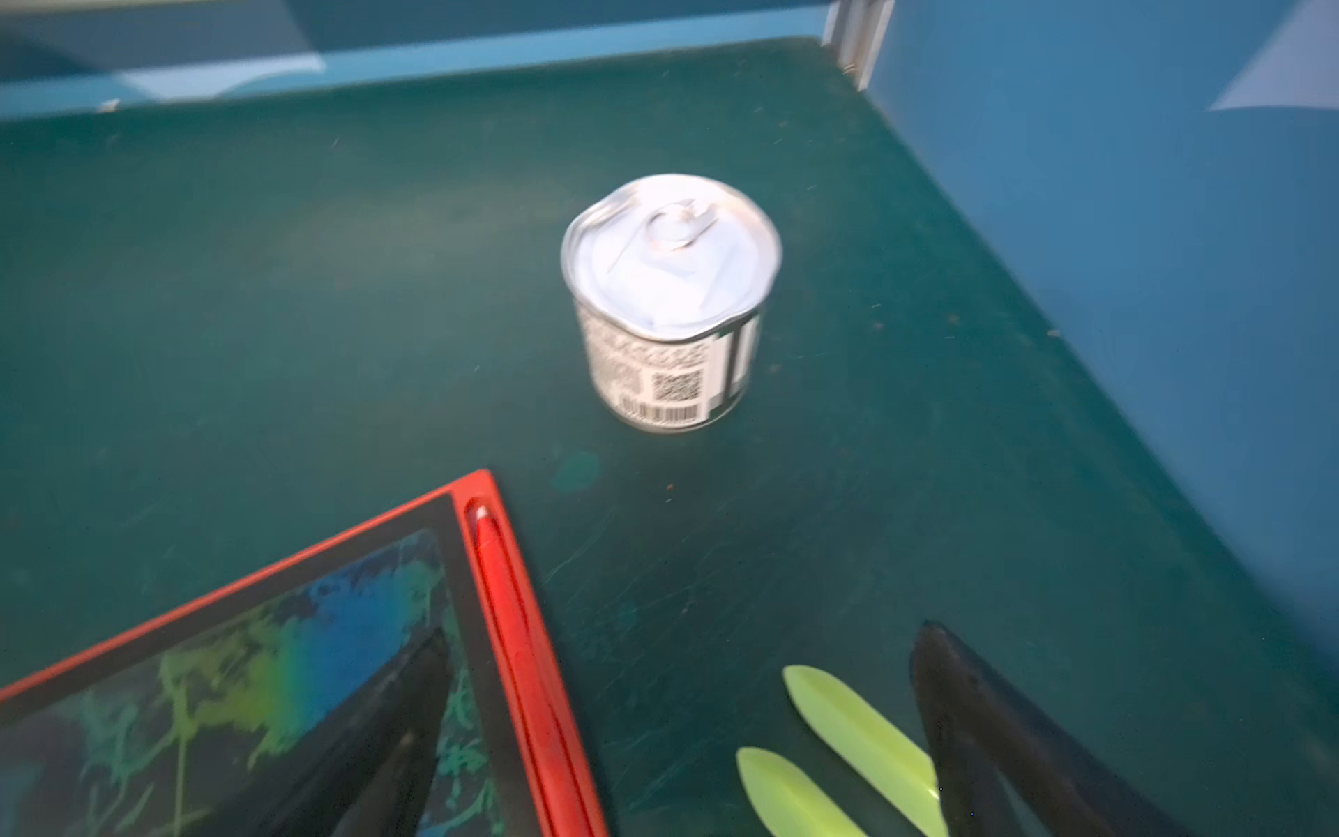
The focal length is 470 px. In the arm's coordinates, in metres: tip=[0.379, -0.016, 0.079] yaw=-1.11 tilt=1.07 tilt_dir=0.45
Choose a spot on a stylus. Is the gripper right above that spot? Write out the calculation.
Stylus: pixel (515, 630)
Going straight down, the gripper lands at: (668, 691)
Gap right in the image ≈ -0.053 m
Gap up in the image ≈ 0.016 m
Image right, in the arm's axes = (cos(yaw), sin(yaw)) = (cos(-1.11), sin(-1.11)) = (0.445, -0.896)
Image up, in the arm's axes = (-sin(yaw), cos(yaw)) = (0.896, 0.445)
Move = gap right · image right + gap up · image up = -0.053 · (0.445, -0.896) + 0.016 · (0.896, 0.445) = (-0.009, 0.055) m
New position = tip + move = (0.379, -0.016) + (-0.009, 0.055) = (0.370, 0.039) m
Length of the move = √((-0.009)² + 0.055²) = 0.056 m
Lined up (within 0.02 m)? 0.056 ≥ 0.02, so no
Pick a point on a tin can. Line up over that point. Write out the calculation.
Tin can: pixel (670, 304)
Going straight down, the gripper lands at: (668, 691)
Gap right in the image ≈ -0.001 m
Gap up in the image ≈ 0.106 m
Image right, in the arm's axes = (cos(yaw), sin(yaw)) = (cos(-1.11), sin(-1.11)) = (0.445, -0.896)
Image up, in the arm's axes = (-sin(yaw), cos(yaw)) = (0.896, 0.445)
Move = gap right · image right + gap up · image up = -0.001 · (0.445, -0.896) + 0.106 · (0.896, 0.445) = (0.095, 0.048) m
New position = tip + move = (0.379, -0.016) + (0.095, 0.048) = (0.474, 0.032) m
Length of the move = √(0.095² + 0.048²) = 0.106 m
Lined up to begin with (within 0.02 m)? 0.106 ≥ 0.02, so no
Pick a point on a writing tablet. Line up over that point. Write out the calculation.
Writing tablet: pixel (239, 674)
Going straight down, the gripper lands at: (668, 691)
Gap right in the image ≈ -0.139 m
Gap up in the image ≈ 0.003 m
Image right, in the arm's axes = (cos(yaw), sin(yaw)) = (cos(-1.11), sin(-1.11)) = (0.445, -0.896)
Image up, in the arm's axes = (-sin(yaw), cos(yaw)) = (0.896, 0.445)
Move = gap right · image right + gap up · image up = -0.139 · (0.445, -0.896) + 0.003 · (0.896, 0.445) = (-0.059, 0.126) m
New position = tip + move = (0.379, -0.016) + (-0.059, 0.126) = (0.320, 0.110) m
Length of the move = √((-0.059)² + 0.126²) = 0.139 m
Lined up to begin with (within 0.02 m)? 0.139 ≥ 0.02, so no
